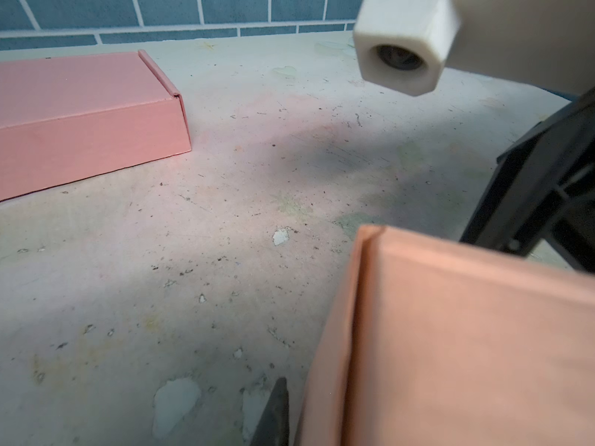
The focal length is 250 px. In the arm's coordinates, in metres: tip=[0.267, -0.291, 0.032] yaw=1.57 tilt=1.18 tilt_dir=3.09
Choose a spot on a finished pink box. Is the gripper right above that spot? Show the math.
Finished pink box: pixel (61, 119)
Spot straight below the gripper: (294, 403)
Error right in the image ≈ -0.153 m
Error up in the image ≈ 0.137 m
Image right, in the arm's axes = (cos(yaw), sin(yaw)) = (cos(1.57), sin(1.57)) = (0.001, 1.000)
Image up, in the arm's axes = (-sin(yaw), cos(yaw)) = (-1.000, 0.001)
Move = error right × image right + error up × image up = -0.153 × (0.001, 1.000) + 0.137 × (-1.000, 0.001) = (-0.137, -0.153) m
New position = tip + move = (0.267, -0.291) + (-0.137, -0.153) = (0.130, -0.444) m
Length of the move = √((-0.137)² + (-0.153)²) = 0.205 m
Lined up (within 0.02 m)? 0.205 ≥ 0.02, so no
